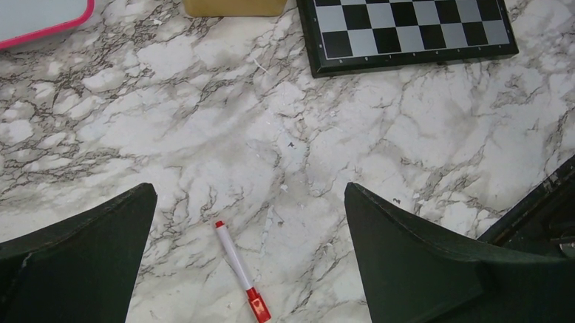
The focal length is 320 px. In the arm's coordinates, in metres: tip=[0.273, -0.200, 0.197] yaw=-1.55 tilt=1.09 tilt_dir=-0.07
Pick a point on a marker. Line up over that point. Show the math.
Marker: pixel (256, 301)
Spot straight below the gripper: (224, 205)
Offset right in the picture: about 0.032 m
Offset up in the picture: about -0.091 m
Picture right, in the arm's axes = (cos(yaw), sin(yaw)) = (cos(-1.55), sin(-1.55)) = (0.021, -1.000)
Picture up, in the arm's axes = (-sin(yaw), cos(yaw)) = (1.000, 0.021)
Move = offset right * picture right + offset up * picture up = 0.032 * (0.021, -1.000) + (-0.091) * (1.000, 0.021) = (-0.090, -0.034) m
Target = tip + move = (0.273, -0.200) + (-0.090, -0.034) = (0.183, -0.234) m
Distance to move = sqrt((-0.090)^2 + (-0.034)^2) = 0.096 m
Lined up to begin with (within 0.02 m)? 0.096 >= 0.02, so no
